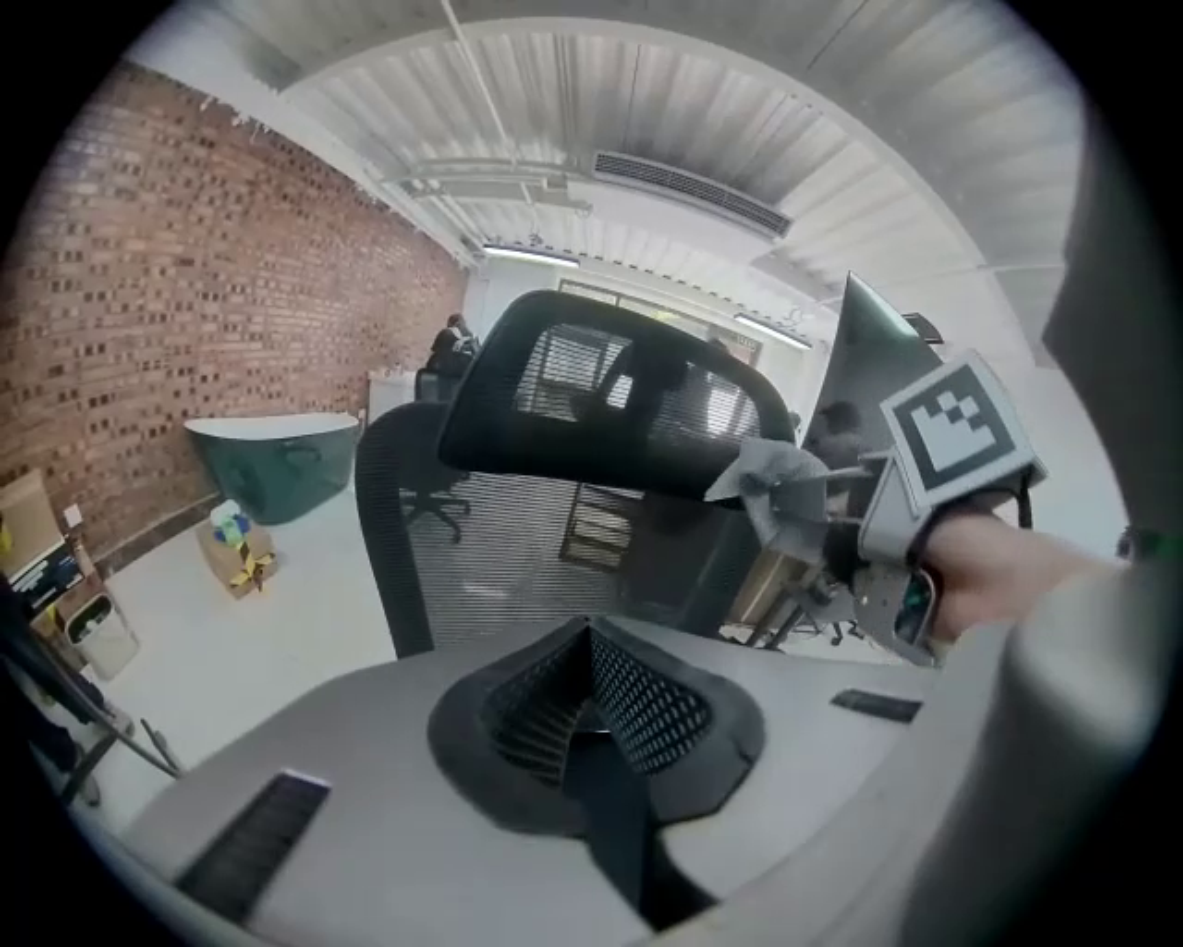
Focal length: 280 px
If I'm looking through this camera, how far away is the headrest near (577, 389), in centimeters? That's 21.1 cm.
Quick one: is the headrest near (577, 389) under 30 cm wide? yes
